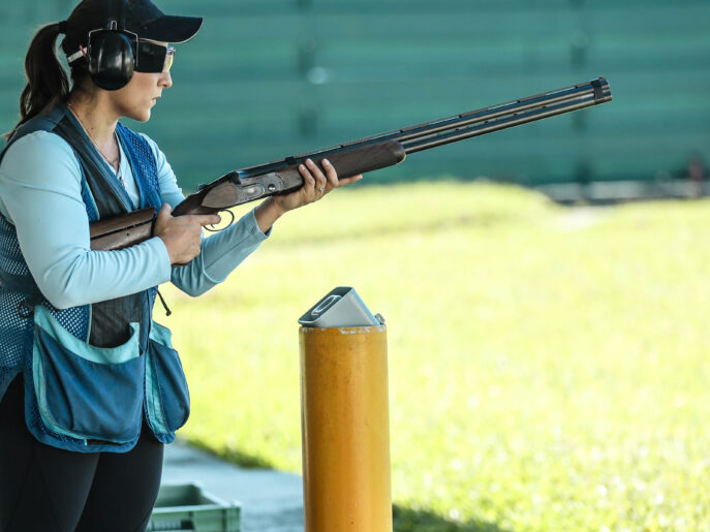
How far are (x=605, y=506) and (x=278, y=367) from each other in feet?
23.0

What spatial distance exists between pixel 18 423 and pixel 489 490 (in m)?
6.26

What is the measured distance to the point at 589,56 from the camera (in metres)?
41.7

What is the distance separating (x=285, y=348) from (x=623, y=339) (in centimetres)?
235

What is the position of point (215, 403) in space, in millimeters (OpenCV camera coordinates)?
(-830, 818, 16779)

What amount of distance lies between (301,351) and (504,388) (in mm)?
9489

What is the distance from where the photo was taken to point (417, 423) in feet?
50.2

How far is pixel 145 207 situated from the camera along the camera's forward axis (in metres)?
6.95

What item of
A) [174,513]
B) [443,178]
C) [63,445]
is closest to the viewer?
[63,445]

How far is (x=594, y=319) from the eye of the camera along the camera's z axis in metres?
20.9

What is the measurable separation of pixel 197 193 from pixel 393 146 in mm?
752

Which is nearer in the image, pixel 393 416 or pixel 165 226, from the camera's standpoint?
pixel 165 226

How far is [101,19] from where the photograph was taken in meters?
6.76

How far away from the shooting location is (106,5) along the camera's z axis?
6.79m

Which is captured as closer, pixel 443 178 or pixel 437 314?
pixel 437 314

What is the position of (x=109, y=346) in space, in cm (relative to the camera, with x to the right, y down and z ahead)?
(-58, 19, 661)

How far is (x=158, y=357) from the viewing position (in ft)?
22.7

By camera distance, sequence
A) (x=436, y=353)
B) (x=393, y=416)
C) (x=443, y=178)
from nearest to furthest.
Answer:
(x=393, y=416) < (x=436, y=353) < (x=443, y=178)

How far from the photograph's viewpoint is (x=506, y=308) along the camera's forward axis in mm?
22269

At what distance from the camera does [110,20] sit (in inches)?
266

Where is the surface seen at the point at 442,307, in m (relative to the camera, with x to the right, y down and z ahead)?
(0.70, 0.33, 22.60)

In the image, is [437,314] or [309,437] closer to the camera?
[309,437]

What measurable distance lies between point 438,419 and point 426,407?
57cm
